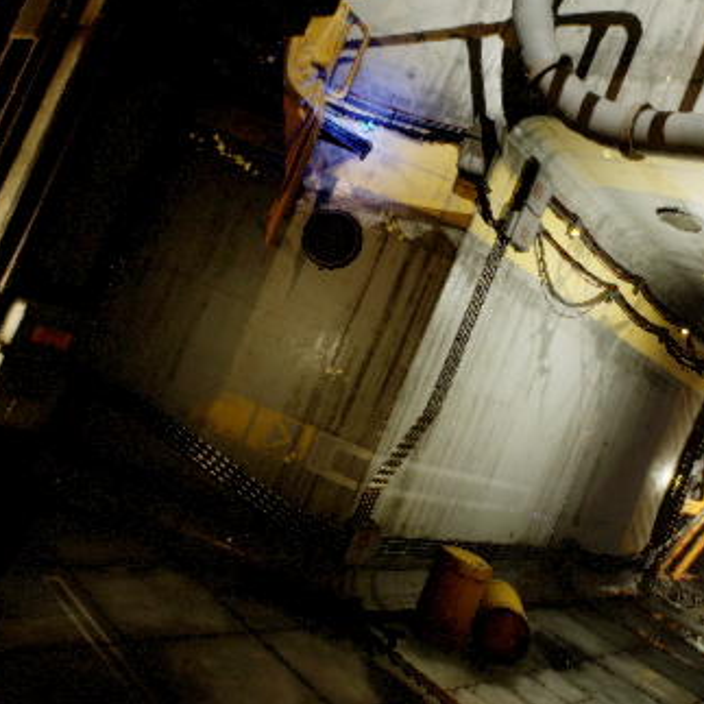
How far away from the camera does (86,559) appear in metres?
8.46

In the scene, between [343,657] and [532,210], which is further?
[532,210]

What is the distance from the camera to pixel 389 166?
967 centimetres

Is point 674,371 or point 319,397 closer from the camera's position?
point 319,397

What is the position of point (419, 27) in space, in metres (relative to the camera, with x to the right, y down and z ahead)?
(1.00, -4.63, 9.67)

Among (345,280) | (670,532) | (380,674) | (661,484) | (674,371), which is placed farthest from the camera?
(670,532)

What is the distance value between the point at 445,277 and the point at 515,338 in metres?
2.16

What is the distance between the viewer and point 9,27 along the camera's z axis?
6.17 m

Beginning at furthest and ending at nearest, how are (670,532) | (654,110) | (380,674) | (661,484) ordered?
(670,532)
(661,484)
(380,674)
(654,110)

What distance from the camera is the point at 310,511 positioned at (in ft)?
31.8

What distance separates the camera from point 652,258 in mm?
13017

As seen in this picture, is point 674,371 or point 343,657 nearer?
point 343,657

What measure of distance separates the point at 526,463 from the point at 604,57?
274 inches

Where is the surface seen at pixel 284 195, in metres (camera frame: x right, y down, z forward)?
(-0.79, -2.00, 8.96)

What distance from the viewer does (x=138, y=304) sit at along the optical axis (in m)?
10.2

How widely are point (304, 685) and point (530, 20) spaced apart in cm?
793

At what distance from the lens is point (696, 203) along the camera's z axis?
961cm

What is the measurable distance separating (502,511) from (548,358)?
2831 millimetres

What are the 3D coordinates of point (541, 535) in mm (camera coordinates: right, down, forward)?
(3795, 3583, 13491)

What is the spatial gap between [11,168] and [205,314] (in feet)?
19.6

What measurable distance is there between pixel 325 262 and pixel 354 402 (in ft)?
6.39

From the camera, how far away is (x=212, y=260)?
33.1ft

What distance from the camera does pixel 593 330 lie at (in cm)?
1256
